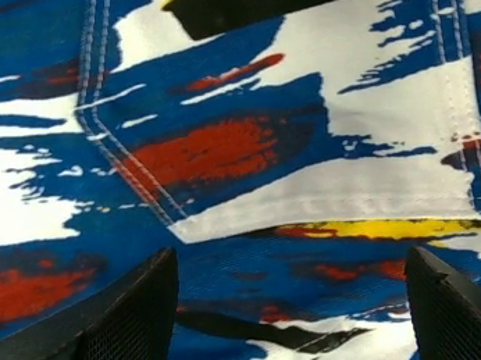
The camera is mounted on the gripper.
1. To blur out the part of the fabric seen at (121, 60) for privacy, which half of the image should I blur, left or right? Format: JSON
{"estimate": "left"}
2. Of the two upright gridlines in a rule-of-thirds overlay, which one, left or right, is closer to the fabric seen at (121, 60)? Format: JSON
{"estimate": "left"}
